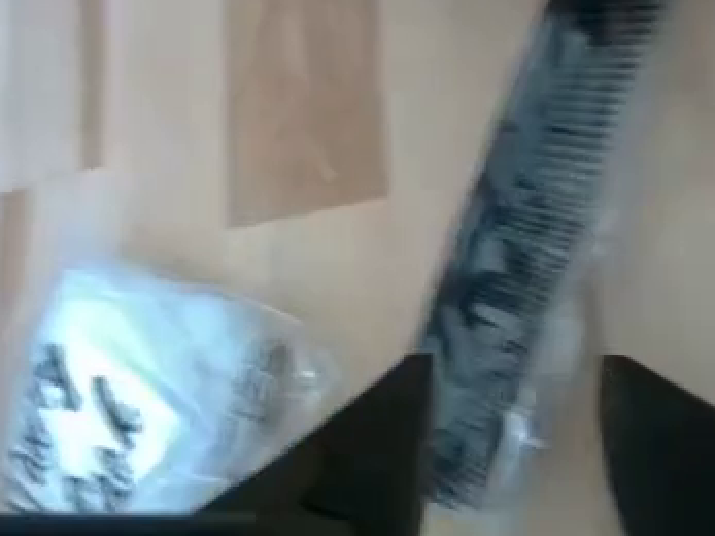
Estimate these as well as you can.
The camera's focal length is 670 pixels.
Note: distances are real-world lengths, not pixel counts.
Can you estimate how far pixel column 551, row 73 is from pixel column 229, row 454? Answer: 10.2 centimetres
What is the distance between pixel column 211, row 390 and pixel column 180, row 38, measured point to point? Answer: 10.5 centimetres
Tell me how far into the scene pixel column 165, row 508 sits, measured from the camera. Answer: 14.8 centimetres
How far are pixel column 641, row 458 and pixel column 516, row 227 from each other? Answer: 6.1 centimetres
